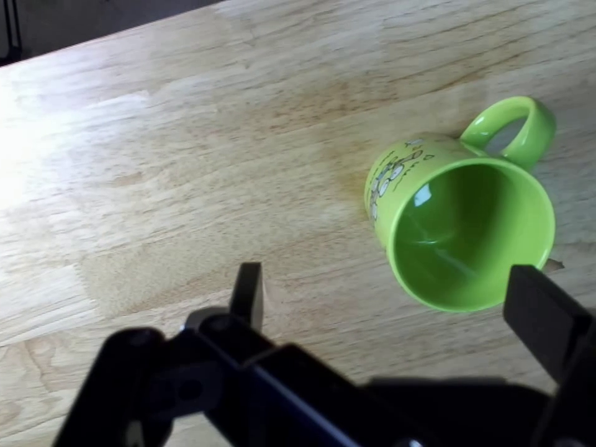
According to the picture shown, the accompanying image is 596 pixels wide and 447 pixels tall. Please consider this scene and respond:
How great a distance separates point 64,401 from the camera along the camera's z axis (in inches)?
14.93

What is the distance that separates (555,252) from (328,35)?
0.750 feet

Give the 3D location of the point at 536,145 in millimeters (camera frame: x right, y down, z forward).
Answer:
(122, -40, 233)

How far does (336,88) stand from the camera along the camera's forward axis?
0.984 feet

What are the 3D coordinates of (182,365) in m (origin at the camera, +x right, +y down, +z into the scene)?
(-0.028, 0.035, 0.111)

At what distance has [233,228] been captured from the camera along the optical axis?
0.331 m

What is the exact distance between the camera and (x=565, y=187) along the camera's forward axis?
0.323m

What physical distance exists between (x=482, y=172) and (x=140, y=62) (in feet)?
0.757

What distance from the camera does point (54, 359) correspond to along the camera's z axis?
365 millimetres

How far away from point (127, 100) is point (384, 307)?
238 mm

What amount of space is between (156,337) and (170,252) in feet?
0.772

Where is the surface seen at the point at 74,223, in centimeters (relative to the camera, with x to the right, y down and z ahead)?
(-16.0, 0.0, 32.9)

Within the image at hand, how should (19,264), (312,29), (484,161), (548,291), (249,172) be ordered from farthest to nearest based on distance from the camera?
(19,264)
(249,172)
(312,29)
(484,161)
(548,291)

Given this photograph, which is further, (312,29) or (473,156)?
(312,29)

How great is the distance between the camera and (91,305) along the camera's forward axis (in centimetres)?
35.0

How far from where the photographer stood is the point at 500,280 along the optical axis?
0.830 ft

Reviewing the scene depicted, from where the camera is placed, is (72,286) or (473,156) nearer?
(473,156)

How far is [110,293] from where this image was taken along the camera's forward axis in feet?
1.138

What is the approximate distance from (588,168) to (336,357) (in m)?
0.232

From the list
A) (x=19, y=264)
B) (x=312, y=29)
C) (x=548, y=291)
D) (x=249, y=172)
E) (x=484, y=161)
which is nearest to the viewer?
(x=548, y=291)

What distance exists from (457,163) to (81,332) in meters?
0.304

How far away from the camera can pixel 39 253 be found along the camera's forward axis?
33.6cm

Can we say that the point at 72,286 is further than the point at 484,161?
Yes
